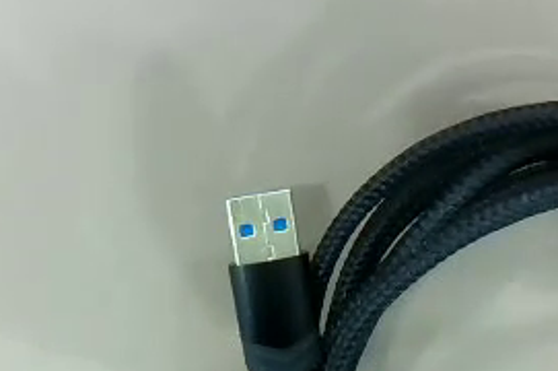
To grasp the silver USB plug near (268, 233), the gripper must open about 1.1cm.
The silver USB plug near (268, 233) is at a depth of 12.7cm.
